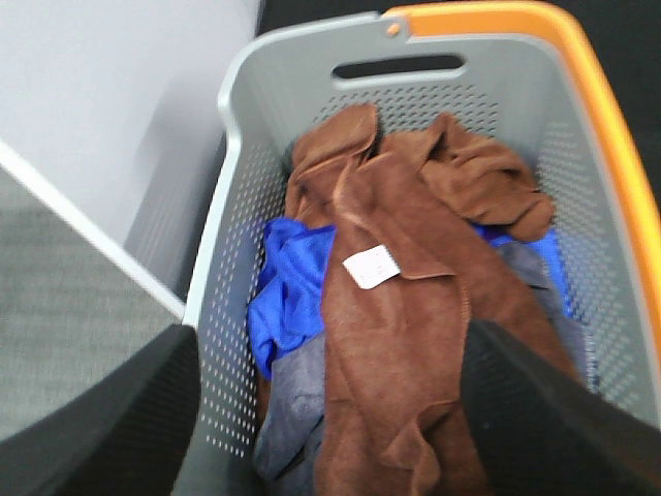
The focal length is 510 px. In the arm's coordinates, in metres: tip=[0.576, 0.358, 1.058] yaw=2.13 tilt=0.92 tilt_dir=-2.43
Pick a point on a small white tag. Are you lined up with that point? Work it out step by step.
Small white tag: at (370, 266)
Where the gripper would land if lowered straight down: (387, 465)
Gap right in the picture ≈ -0.006 m
Gap up in the picture ≈ 0.132 m
Picture right, in the arm's axes = (cos(yaw), sin(yaw)) = (cos(2.13), sin(2.13)) = (-0.531, 0.848)
Picture up, in the arm's axes = (-sin(yaw), cos(yaw)) = (-0.848, -0.531)
Move = gap right × picture right + gap up × picture up = -0.006 × (-0.531, 0.848) + 0.132 × (-0.848, -0.531) = (-0.109, -0.075) m
Target = tip + move = (0.576, 0.358) + (-0.109, -0.075) = (0.467, 0.283) m
Length of the move = √((-0.109)² + (-0.075)²) = 0.132 m
Lined up (within 0.02 m)? 0.132 ≥ 0.02, so no
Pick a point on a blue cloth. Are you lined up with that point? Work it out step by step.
Blue cloth: at (289, 279)
Where the gripper would land if lowered straight down: (387, 465)
Gap right in the picture ≈ -0.075 m
Gap up in the picture ≈ 0.145 m
Picture right, in the arm's axes = (cos(yaw), sin(yaw)) = (cos(2.13), sin(2.13)) = (-0.531, 0.848)
Picture up, in the arm's axes = (-sin(yaw), cos(yaw)) = (-0.848, -0.531)
Move = gap right × picture right + gap up × picture up = -0.075 × (-0.531, 0.848) + 0.145 × (-0.848, -0.531) = (-0.083, -0.141) m
Target = tip + move = (0.576, 0.358) + (-0.083, -0.141) = (0.493, 0.217) m
Length of the move = √((-0.083)² + (-0.141)²) = 0.164 m
Lined up (within 0.02 m)? 0.164 ≥ 0.02, so no
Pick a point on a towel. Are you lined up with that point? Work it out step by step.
Towel: at (402, 331)
Where the gripper would land if lowered straight down: (387, 465)
Gap right in the picture ≈ 0.013 m
Gap up in the picture ≈ 0.087 m
Picture right, in the arm's axes = (cos(yaw), sin(yaw)) = (cos(2.13), sin(2.13)) = (-0.531, 0.848)
Picture up, in the arm's axes = (-sin(yaw), cos(yaw)) = (-0.848, -0.531)
Move = gap right × picture right + gap up × picture up = 0.013 × (-0.531, 0.848) + 0.087 × (-0.848, -0.531) = (-0.081, -0.035) m
Target = tip + move = (0.576, 0.358) + (-0.081, -0.035) = (0.495, 0.323) m
Length of the move = √((-0.081)² + (-0.035)²) = 0.088 m
Lined up (within 0.02 m)? 0.088 ≥ 0.02, so no
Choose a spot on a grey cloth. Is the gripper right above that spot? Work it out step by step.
Grey cloth: at (294, 413)
Where the gripper would land if lowered straight down: (387, 465)
Gap right in the picture ≈ -0.067 m
Gap up in the picture ≈ 0.040 m
Picture right, in the arm's axes = (cos(yaw), sin(yaw)) = (cos(2.13), sin(2.13)) = (-0.531, 0.848)
Picture up, in the arm's axes = (-sin(yaw), cos(yaw)) = (-0.848, -0.531)
Move = gap right × picture right + gap up × picture up = -0.067 × (-0.531, 0.848) + 0.040 × (-0.848, -0.531) = (0.002, -0.078) m
Target = tip + move = (0.576, 0.358) + (0.002, -0.078) = (0.578, 0.280) m
Length of the move = √(0.002² + (-0.078)²) = 0.078 m
Lined up (within 0.02 m)? 0.078 ≥ 0.02, so no
